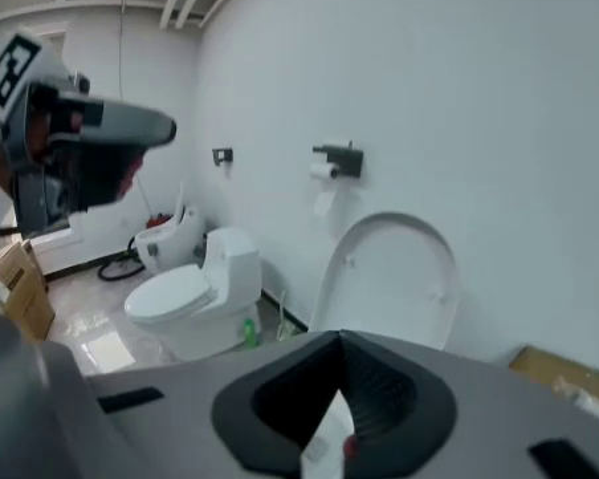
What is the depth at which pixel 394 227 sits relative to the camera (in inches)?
17.74

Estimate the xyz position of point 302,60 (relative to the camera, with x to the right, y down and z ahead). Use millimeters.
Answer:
(-19, -796, 710)

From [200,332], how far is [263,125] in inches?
46.55

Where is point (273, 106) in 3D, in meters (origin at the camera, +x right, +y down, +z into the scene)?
(-0.157, -0.687, 0.935)

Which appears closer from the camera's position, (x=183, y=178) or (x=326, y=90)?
(x=326, y=90)

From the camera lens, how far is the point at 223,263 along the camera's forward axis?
1029mm

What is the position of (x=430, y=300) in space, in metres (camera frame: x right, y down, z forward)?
(0.307, 0.152, 0.405)

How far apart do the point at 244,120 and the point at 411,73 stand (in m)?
1.062

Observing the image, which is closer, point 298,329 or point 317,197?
point 317,197

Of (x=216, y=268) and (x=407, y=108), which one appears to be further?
(x=216, y=268)

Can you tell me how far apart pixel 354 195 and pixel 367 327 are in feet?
1.504

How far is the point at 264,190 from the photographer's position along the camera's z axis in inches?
46.26

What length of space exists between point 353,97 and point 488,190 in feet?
1.775

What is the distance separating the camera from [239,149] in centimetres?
130.8

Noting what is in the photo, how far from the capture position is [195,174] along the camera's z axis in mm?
2286

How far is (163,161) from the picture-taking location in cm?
202.3

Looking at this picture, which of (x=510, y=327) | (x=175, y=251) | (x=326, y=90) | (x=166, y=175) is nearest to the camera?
(x=510, y=327)

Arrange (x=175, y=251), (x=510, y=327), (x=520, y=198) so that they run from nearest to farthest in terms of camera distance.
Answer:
(x=520, y=198)
(x=510, y=327)
(x=175, y=251)

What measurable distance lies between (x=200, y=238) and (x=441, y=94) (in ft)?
6.482

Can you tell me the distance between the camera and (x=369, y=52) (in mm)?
491

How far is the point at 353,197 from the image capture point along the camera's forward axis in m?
0.715

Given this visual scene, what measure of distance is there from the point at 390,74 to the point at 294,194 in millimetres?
653

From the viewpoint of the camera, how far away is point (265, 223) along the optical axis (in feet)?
4.104
